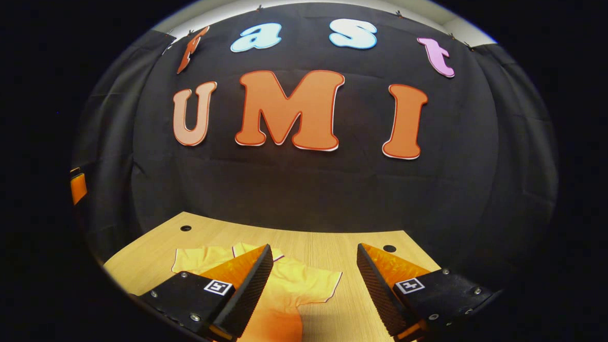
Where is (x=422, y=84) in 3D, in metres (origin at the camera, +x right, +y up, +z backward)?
(0.470, 0.404, -0.444)

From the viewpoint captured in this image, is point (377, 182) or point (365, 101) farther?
point (377, 182)

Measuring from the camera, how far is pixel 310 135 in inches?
20.79

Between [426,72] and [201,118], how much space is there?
0.963 metres

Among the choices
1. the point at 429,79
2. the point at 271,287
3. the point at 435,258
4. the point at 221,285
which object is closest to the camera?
the point at 221,285

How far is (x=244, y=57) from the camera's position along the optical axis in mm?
486

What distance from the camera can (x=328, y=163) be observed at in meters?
0.552

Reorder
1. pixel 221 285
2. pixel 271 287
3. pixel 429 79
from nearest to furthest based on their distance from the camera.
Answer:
pixel 221 285
pixel 271 287
pixel 429 79

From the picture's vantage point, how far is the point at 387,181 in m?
0.552

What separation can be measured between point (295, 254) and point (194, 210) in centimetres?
55.9

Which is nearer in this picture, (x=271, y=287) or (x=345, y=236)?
(x=271, y=287)

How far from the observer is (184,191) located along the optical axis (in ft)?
2.111

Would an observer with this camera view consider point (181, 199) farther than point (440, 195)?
Yes

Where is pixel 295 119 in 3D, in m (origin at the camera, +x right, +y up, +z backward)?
(-0.029, 0.193, -0.517)

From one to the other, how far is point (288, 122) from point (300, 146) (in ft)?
0.315

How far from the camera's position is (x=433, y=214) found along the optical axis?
0.568m

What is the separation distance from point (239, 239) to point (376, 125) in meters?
0.680

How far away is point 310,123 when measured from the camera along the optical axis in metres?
0.518

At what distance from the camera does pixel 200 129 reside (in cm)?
55.1

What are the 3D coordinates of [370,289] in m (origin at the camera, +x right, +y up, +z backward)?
(0.048, -0.099, -0.083)

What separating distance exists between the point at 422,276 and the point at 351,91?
0.576 m

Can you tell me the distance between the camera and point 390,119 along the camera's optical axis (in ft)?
1.626

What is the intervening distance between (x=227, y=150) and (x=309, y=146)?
0.306m
